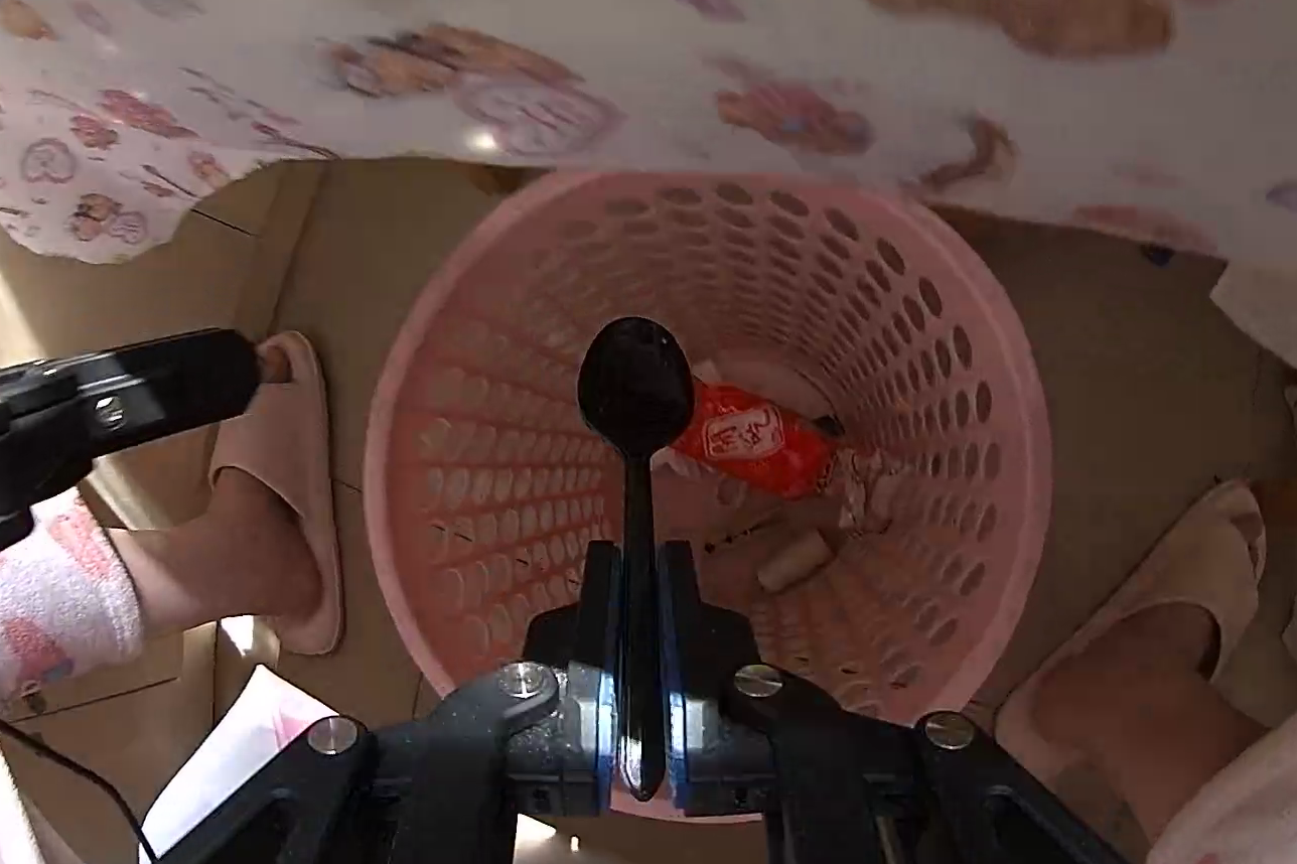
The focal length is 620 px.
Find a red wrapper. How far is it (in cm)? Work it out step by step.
Position in the image: (754, 442)
Edge pixels: (740, 480), (773, 403)
Span in pixels = sqrt((773 - 740)^2 + (480 - 403)^2) = 84 px
Actual span ≈ 5.2 cm
Distance from the camera = focal length * actual span / span in pixels = 620 * 5.2 / 84 = 38.4 cm
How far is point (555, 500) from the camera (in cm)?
34.4
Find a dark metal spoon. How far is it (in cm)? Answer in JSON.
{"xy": [635, 387], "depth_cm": 15.8}
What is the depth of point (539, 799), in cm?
6.5
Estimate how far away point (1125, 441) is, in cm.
33.5
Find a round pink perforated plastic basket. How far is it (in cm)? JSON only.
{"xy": [971, 367], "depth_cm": 20.0}
